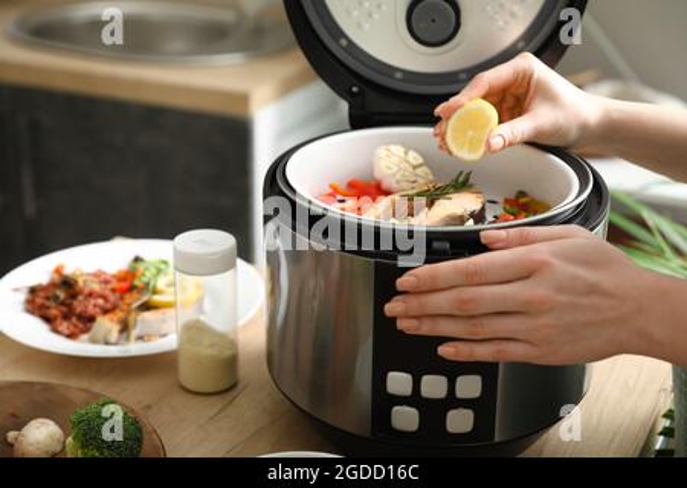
Teleop here, how wide is the broccoli floret seen at (x=103, y=436) so I can set the jaws? (Unit: millimetres) Digits only.
49
the glass spice shaker seen at (x=206, y=310) broader than 120 millimetres
no
how big is the white ceramic inner pot seen at (x=445, y=166) lengthwise
(Unit: millimetres) Digits only.
233
